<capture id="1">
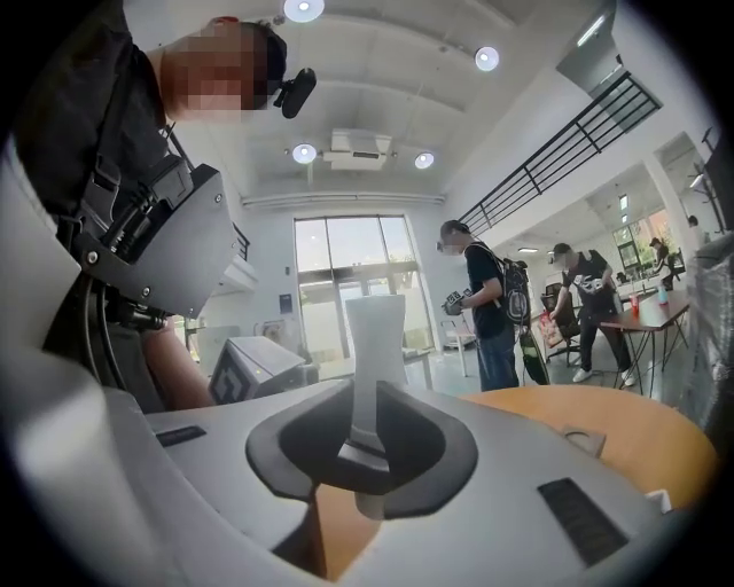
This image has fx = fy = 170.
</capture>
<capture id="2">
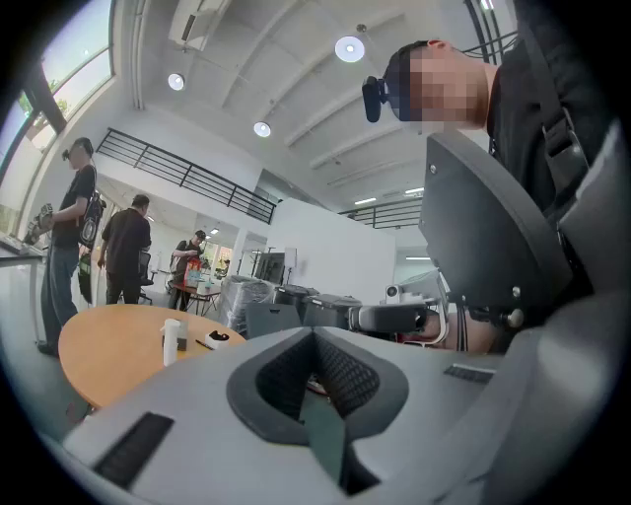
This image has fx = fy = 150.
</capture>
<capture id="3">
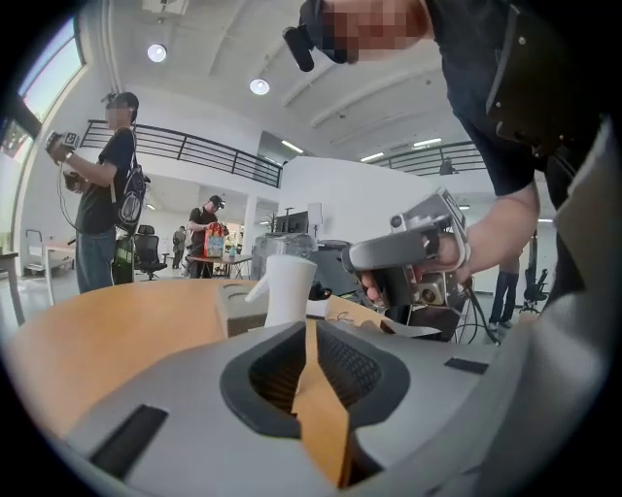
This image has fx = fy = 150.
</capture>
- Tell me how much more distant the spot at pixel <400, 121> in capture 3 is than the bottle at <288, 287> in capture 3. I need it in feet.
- ~17.5 feet
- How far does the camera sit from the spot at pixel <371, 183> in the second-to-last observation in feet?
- ~28.3 feet
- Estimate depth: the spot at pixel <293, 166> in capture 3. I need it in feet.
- ~17.9 feet
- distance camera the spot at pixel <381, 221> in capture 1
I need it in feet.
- ~23.2 feet
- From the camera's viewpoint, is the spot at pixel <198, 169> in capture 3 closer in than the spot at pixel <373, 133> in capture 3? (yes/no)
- yes
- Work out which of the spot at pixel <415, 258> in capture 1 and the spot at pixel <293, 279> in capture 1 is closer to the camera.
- the spot at pixel <293, 279> in capture 1
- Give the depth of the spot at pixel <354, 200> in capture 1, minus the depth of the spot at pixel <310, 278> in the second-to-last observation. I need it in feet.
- 6.5 feet
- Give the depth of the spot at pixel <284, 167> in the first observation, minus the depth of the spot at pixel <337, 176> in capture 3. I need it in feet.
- 4.3 feet
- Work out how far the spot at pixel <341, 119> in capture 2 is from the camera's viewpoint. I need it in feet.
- ~17.3 feet
